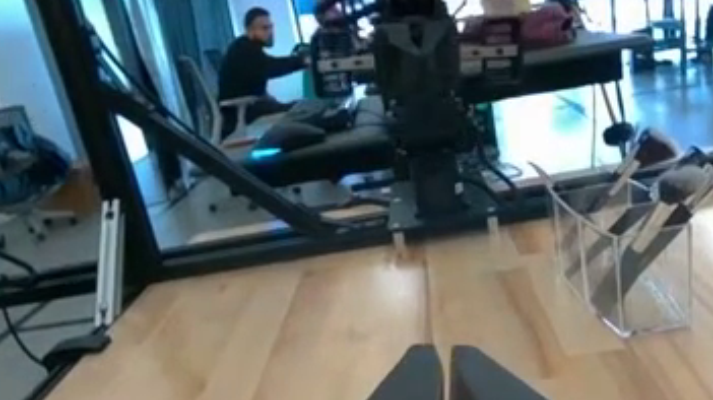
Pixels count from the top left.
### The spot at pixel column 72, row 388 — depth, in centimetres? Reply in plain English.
The distance from the camera to the spot at pixel column 72, row 388 is 56.2 cm.

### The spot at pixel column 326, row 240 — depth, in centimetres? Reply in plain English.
Measured from the camera, the spot at pixel column 326, row 240 is 76.6 cm away.

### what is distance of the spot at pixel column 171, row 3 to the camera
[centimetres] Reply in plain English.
Measured from the camera, the spot at pixel column 171, row 3 is 507.0 cm away.

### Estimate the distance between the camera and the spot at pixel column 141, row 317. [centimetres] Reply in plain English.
The spot at pixel column 141, row 317 has a depth from the camera of 68.9 cm.

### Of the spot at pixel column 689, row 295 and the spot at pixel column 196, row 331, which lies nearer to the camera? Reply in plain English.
Of the spot at pixel column 689, row 295 and the spot at pixel column 196, row 331, the shallower in depth is the spot at pixel column 689, row 295.

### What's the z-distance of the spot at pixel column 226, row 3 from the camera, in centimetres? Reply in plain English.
The spot at pixel column 226, row 3 appears at a camera distance of 511.8 cm.

